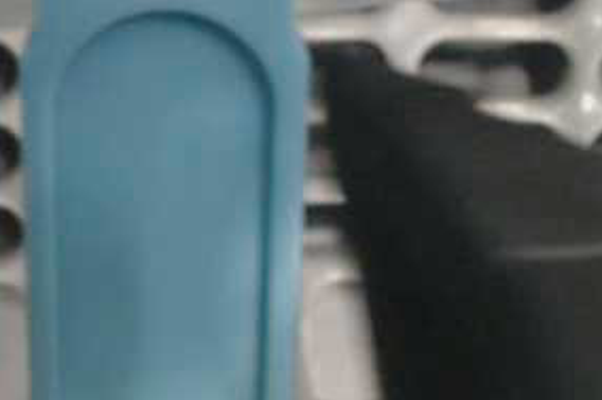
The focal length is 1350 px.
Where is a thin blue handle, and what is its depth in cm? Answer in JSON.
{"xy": [162, 225], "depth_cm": 12.4}
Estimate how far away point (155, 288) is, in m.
0.126
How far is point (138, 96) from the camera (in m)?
0.120
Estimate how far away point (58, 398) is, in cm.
13.7
